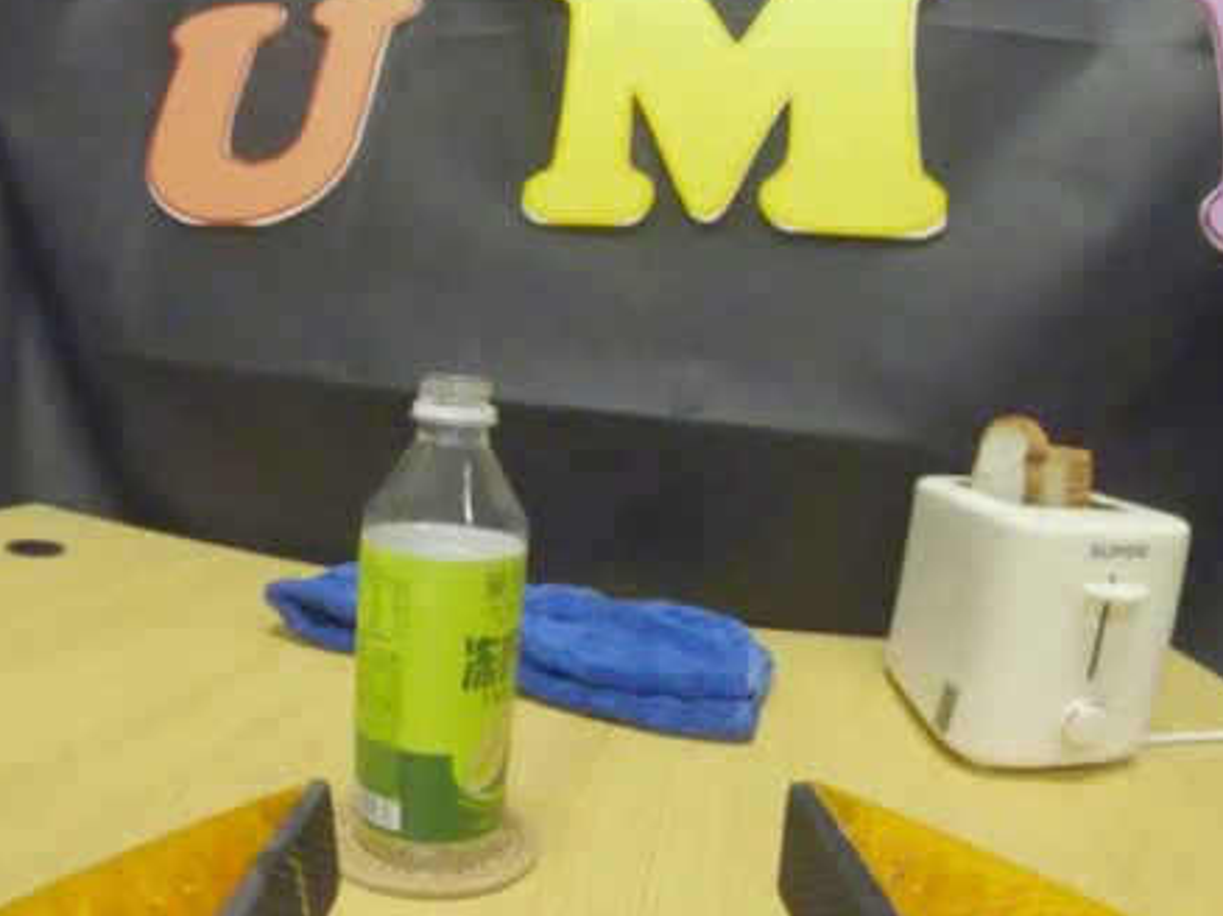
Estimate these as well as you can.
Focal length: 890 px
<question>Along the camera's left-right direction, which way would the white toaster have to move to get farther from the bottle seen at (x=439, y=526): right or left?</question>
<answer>Right.</answer>
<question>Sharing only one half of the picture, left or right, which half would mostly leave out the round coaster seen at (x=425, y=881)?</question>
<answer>Right.</answer>
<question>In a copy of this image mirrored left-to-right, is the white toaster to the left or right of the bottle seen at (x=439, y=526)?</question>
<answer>Left.</answer>
